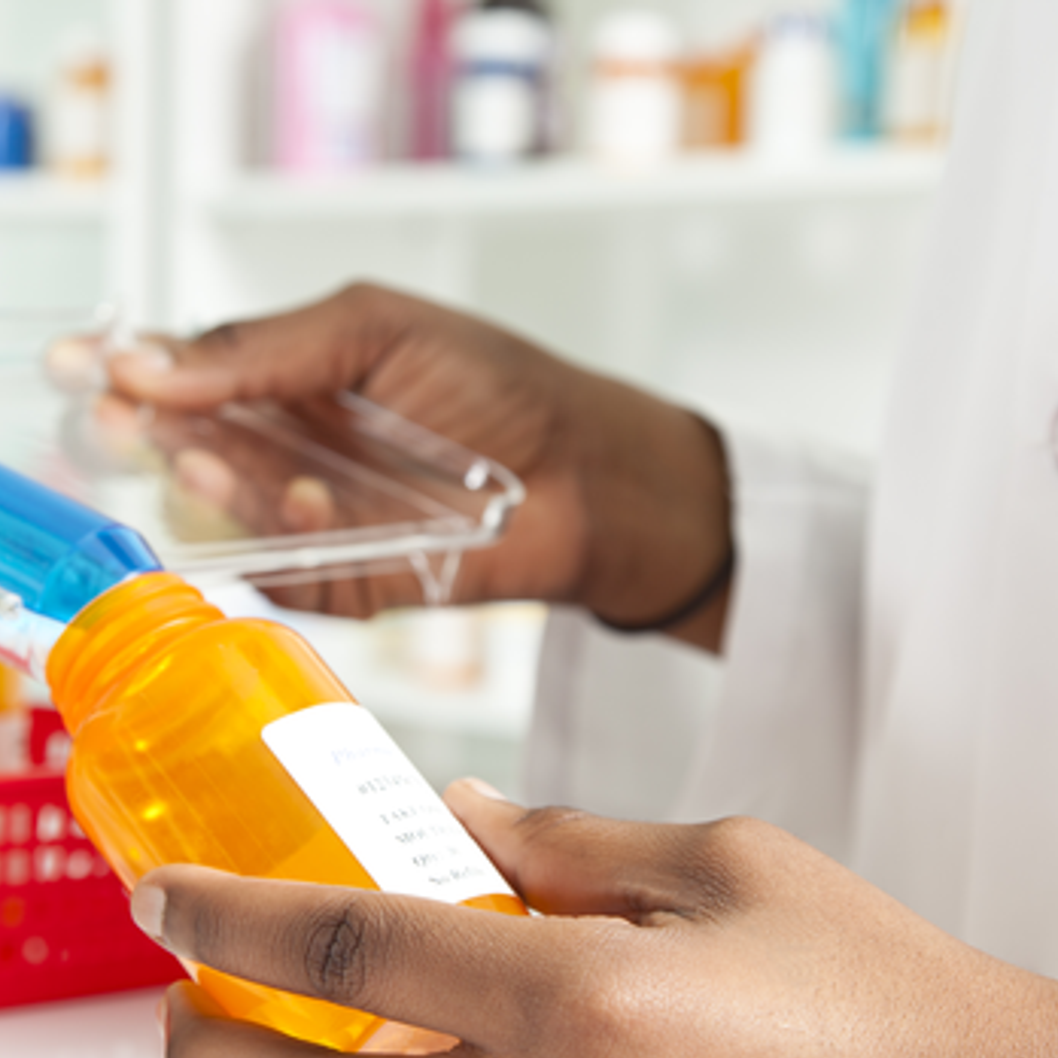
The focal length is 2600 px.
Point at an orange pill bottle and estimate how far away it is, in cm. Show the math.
Location: (247, 779)
Edge pixels: (77, 615), (430, 1047)
Size in pixels = sqrt((430 - 77)**2 + (1047 - 615)**2) = 558 px
Real size ~ 10.1 cm
Distance = focal length * real size / size in pixels = 2600 * 10.1 / 558 = 47.1 cm
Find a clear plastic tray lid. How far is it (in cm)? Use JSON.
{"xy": [31, 463], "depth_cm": 67.8}
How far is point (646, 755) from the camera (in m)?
0.934
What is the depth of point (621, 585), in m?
0.845
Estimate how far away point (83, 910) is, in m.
0.654
